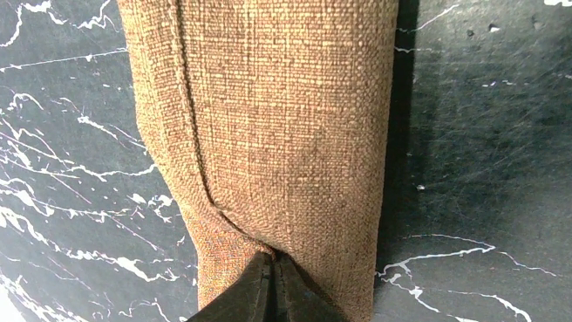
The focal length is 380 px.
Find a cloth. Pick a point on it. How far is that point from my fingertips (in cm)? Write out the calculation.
Where the fingertips would meet: pixel (273, 258), depth ≈ 14.9 cm
Cloth: pixel (262, 73), depth ≈ 9.2 cm
Ahead = object depth − fingertip depth = 9.2 − 14.9 = -5.7 cm
Right of the fingertips ≈ -0.2 cm
Down from the fingertips ≈ -5.2 cm
Straight-line distance = √(ahead² + right² + down²) = √((-5.7)² + (-0.2)² + (-5.2)²) = 7.7 cm
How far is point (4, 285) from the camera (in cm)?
48.5
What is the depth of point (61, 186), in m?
0.24
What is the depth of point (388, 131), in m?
0.10
